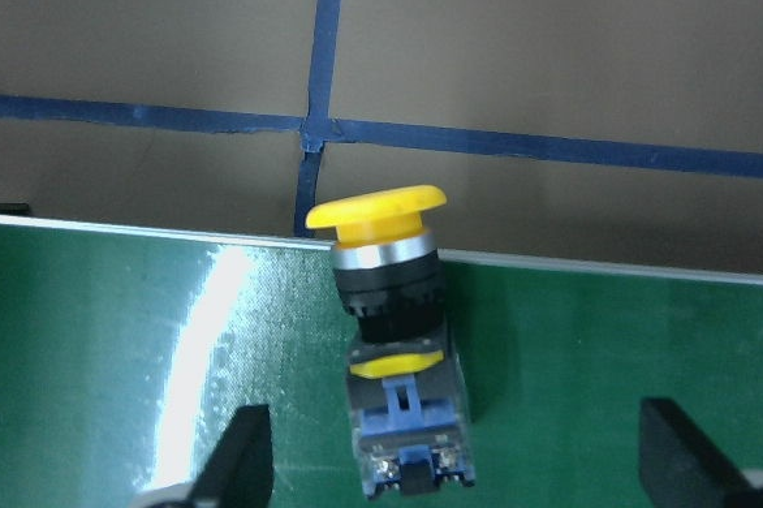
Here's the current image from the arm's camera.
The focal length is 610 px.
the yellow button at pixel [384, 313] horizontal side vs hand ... left
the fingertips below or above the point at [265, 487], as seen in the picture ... above
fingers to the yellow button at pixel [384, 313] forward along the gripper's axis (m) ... 0.014
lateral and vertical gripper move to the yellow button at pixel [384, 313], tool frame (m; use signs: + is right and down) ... [-0.018, -0.023]
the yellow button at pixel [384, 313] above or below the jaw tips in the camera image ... above
